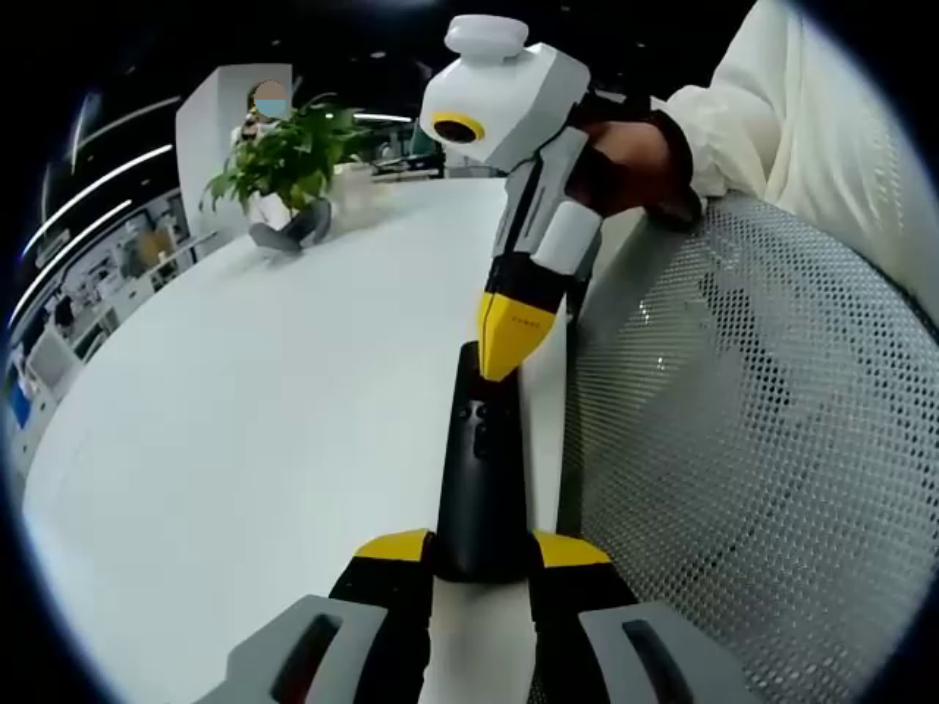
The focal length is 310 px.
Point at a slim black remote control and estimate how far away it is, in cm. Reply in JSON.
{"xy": [479, 461], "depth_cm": 13.5}
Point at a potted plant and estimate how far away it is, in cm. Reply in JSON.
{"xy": [286, 154], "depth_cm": 38.1}
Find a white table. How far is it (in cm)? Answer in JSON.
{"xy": [251, 424], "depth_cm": 16.9}
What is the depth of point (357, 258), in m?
0.39
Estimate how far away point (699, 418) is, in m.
0.12
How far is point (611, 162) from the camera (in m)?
0.11
